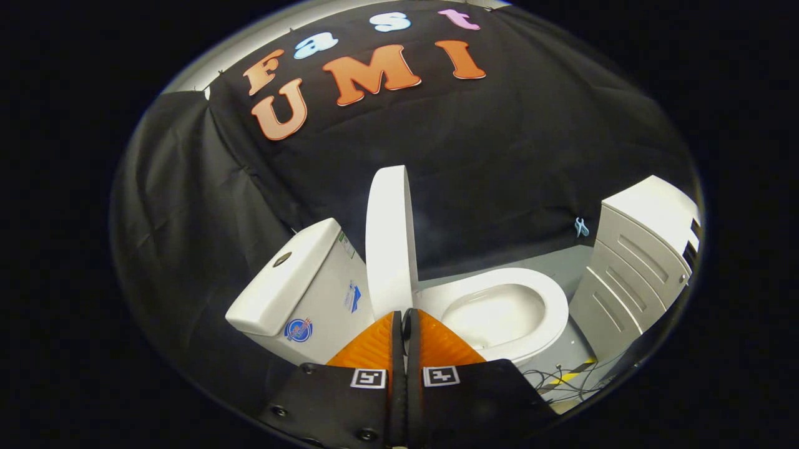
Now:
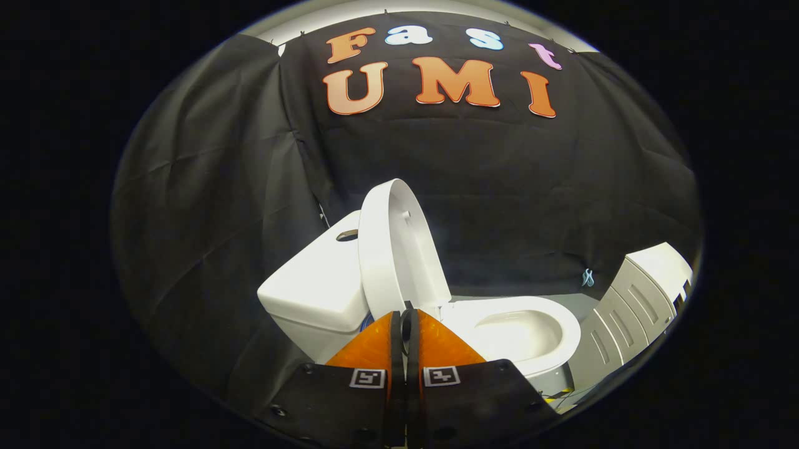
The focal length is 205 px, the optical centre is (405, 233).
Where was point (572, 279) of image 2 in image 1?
[565, 232]
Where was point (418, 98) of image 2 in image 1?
[339, 102]
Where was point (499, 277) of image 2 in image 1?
[487, 248]
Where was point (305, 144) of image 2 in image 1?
[259, 176]
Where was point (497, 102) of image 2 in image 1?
[417, 80]
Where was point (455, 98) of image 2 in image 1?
[375, 90]
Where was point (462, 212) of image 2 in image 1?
[422, 196]
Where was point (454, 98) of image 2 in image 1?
[373, 90]
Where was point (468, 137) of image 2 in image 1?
[400, 122]
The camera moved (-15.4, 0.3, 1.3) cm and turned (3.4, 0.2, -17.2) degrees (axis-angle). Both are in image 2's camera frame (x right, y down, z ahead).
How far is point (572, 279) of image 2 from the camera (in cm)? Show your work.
In image 1: (565, 232)
Lens distortion: too large to triangulate
Depth by eye ≈ 106.3 cm
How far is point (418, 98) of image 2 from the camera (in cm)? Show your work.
In image 1: (339, 102)
Lens distortion: too large to triangulate
Depth by eye ≈ 74.5 cm
